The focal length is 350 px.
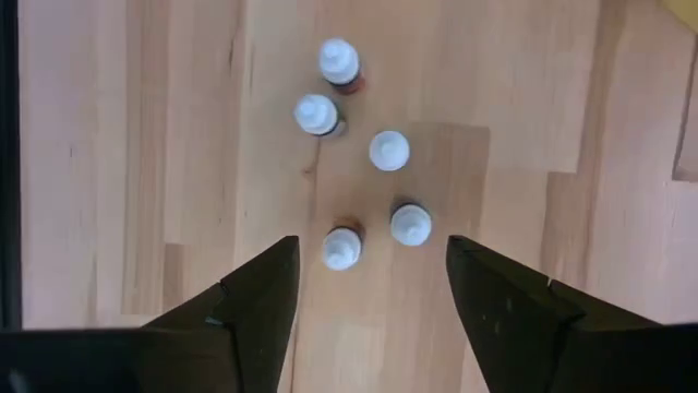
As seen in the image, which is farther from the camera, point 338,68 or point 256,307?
point 338,68

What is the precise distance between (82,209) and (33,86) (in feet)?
0.256

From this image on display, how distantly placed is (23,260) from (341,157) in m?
0.214

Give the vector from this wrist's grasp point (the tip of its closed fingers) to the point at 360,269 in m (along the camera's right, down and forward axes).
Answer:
(-0.003, 0.021, 0.087)

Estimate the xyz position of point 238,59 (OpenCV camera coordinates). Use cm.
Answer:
(-5.9, -7.5, 19.3)

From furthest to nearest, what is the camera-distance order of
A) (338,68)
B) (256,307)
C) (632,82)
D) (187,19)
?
(187,19) > (632,82) > (338,68) > (256,307)

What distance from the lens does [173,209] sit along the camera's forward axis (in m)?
0.206

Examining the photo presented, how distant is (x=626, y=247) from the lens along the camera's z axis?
0.582ft

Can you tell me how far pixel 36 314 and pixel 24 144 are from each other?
0.108 metres

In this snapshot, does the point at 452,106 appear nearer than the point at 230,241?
Yes

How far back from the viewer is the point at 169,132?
0.663ft

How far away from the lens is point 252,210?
0.657 feet

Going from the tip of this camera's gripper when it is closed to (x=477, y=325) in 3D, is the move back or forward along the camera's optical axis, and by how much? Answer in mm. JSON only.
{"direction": "back", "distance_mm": 18}

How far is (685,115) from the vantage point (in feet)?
0.552

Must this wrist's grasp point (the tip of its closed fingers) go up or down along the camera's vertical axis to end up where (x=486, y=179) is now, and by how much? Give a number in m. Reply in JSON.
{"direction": "up", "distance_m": 0.027}

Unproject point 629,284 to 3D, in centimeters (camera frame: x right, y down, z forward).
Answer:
(14.4, 4.5, 17.9)

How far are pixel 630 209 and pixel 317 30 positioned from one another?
0.601 feet

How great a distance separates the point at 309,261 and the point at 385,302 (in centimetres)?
4.8

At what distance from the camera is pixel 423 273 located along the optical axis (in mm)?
192

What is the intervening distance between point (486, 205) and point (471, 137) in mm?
36

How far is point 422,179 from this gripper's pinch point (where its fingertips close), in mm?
88

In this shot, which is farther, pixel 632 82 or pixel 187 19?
pixel 187 19

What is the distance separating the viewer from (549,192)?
7.07 inches

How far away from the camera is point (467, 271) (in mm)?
97

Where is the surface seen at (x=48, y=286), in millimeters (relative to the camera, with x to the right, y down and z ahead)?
(-189, 57, 222)

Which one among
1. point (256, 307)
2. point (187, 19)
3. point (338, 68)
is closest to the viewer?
point (256, 307)

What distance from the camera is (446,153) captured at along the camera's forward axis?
0.184m
